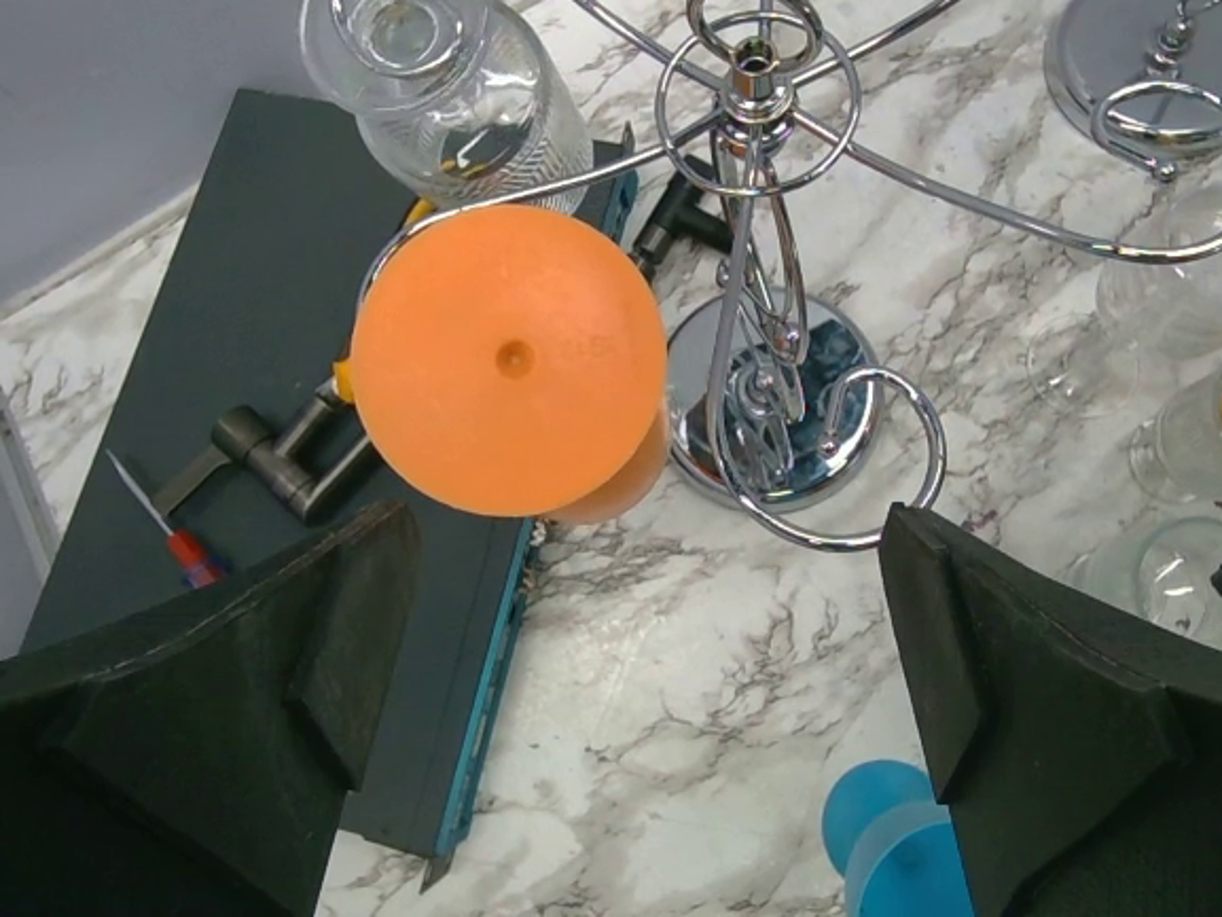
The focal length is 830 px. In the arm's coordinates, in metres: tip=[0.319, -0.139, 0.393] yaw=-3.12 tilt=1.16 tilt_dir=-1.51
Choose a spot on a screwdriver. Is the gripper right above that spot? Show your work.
Screwdriver: pixel (185, 551)
Going straight down, the gripper lands at: (724, 624)
Gap right in the image: about -0.315 m
Gap up in the image: about 0.040 m
Image right, in the arm's axes = (cos(yaw), sin(yaw)) = (cos(-3.12), sin(-3.12)) = (-1.000, -0.022)
Image up, in the arm's axes = (-sin(yaw), cos(yaw)) = (0.022, -1.000)
Move = gap right * image right + gap up * image up = -0.315 * (-1.000, -0.022) + 0.040 * (0.022, -1.000) = (0.316, -0.033) m
Target = tip + move = (0.319, -0.139) + (0.316, -0.033) = (0.635, -0.172) m
Distance to move = sqrt(0.316^2 + (-0.033)^2) = 0.318 m
Lined up (within 0.02 m)? 0.318 >= 0.02, so no
